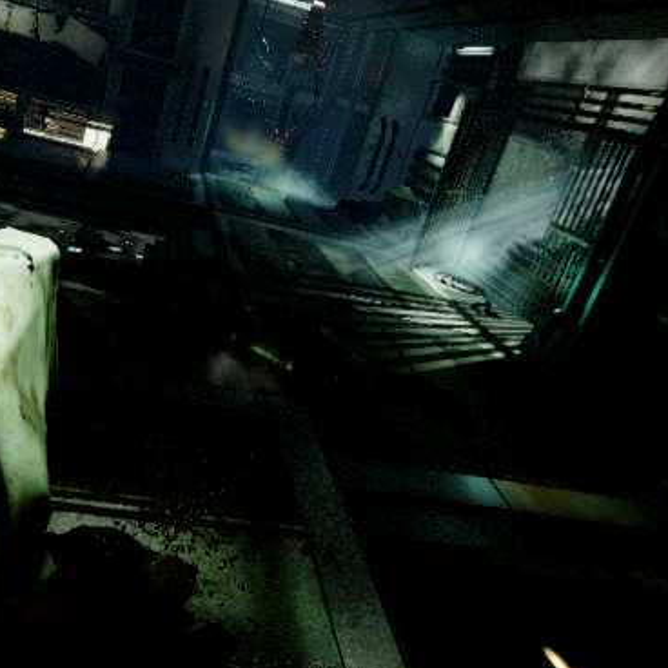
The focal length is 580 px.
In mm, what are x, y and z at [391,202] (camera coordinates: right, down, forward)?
(1250, -3024, 13121)

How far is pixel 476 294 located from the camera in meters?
10.3

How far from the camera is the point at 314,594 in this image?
95.8 inches

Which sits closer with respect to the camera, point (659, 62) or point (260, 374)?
point (260, 374)

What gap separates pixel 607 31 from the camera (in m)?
8.14

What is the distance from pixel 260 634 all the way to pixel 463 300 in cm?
806

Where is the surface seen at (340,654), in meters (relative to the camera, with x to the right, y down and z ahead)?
(0.00, 1.09, 2.25)

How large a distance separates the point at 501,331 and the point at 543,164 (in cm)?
454

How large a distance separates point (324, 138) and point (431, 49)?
4794mm

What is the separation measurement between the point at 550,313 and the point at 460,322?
117 centimetres

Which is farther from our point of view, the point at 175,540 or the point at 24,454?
the point at 175,540

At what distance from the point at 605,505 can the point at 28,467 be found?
4.79m

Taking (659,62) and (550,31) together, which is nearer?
(659,62)

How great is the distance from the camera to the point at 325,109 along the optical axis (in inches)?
661

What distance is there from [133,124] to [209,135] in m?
1.77

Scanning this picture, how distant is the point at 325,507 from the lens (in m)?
2.93

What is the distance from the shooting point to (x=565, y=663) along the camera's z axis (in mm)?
3236

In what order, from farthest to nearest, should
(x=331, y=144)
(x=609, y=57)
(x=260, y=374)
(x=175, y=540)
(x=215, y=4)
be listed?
1. (x=331, y=144)
2. (x=215, y=4)
3. (x=609, y=57)
4. (x=260, y=374)
5. (x=175, y=540)

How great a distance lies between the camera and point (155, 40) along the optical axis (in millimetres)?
11353

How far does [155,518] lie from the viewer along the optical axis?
2.45m

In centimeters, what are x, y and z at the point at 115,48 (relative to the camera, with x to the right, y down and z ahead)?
(-465, -610, 1114)

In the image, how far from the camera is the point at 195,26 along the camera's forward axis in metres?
11.6

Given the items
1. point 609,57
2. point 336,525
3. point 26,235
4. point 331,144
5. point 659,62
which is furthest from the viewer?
point 331,144
